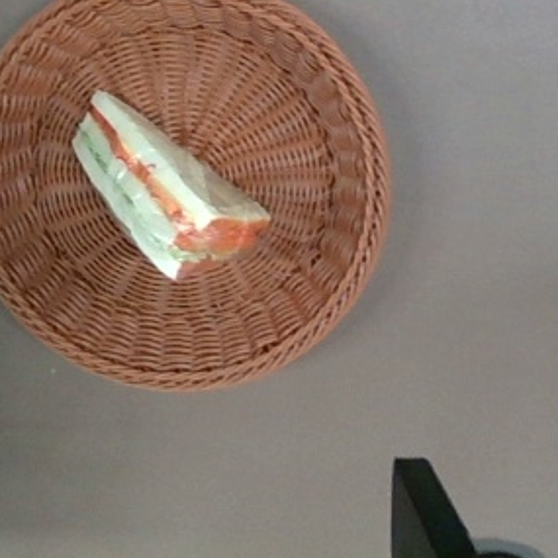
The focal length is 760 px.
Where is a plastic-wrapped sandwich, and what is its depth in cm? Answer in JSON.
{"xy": [188, 220], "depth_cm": 47.3}
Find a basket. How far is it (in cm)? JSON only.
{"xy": [214, 57], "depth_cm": 54.6}
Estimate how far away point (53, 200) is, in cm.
55.8
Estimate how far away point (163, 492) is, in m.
0.616
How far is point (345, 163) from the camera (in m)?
0.538
